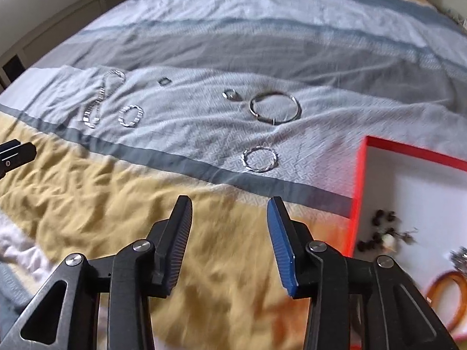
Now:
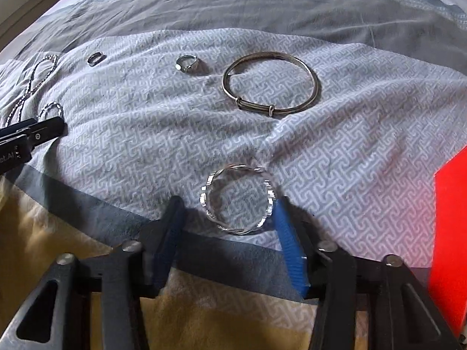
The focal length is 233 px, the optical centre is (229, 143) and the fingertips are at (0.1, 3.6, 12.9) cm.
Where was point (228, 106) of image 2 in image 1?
[252, 119]
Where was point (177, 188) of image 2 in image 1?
[226, 153]
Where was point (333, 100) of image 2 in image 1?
[306, 117]
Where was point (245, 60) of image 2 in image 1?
[262, 95]
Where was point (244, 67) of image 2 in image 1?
[261, 98]
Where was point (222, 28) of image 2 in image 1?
[249, 73]
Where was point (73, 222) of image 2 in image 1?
[167, 168]
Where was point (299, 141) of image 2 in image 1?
[287, 134]
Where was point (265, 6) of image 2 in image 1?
[275, 58]
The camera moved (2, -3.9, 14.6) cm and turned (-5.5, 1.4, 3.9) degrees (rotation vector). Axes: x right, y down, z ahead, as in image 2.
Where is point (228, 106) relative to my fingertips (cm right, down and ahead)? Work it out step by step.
In image 1: (252, 119)
Lens distortion: too large to triangulate
Depth by eye ≈ 15.0 cm
Right of the camera = (x − centre x) × depth / focal length = (228 − 229) × 15.0 / 233 = -0.1 cm
Down from the camera = (y − centre y) × depth / focal length = (106 − 143) × 15.0 / 233 = -2.4 cm
Offset = (right, down, depth) − fingertips = (-0.1, -2.4, 15.0) − (0.1, 3.6, 12.9) = (-0.2, -6.0, 2.1) cm
Between the fingers? no
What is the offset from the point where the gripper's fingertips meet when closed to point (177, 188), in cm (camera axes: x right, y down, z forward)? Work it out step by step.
In image 1: (226, 153)
Lens distortion: small
Without the rotation = (226, 153) rotated by (5.5, -1.4, -3.9) degrees = (220, 131)
Disparity in y = 131 − 188 = -57 px
Pixels from centre = 131 − 143 = -12 px
Depth = (focal length × move down − pixels from centre × move ahead) / disparity = (233 × (-3.9) − (-12) × 14.6) / (-57) = (-908.7 − (-175.2)) / (-57) = -733.5 / (-57) = 12.9 cm
Right of the camera ≈ -3.0 cm
Down from the camera ≈ 2.6 cm
Offset = (right, down, depth) − fingertips = (-3.0, 2.6, 12.9) − (0.1, 3.6, 12.9) = (-3.1, -1.0, 0.0) cm
Between the fingers? maybe
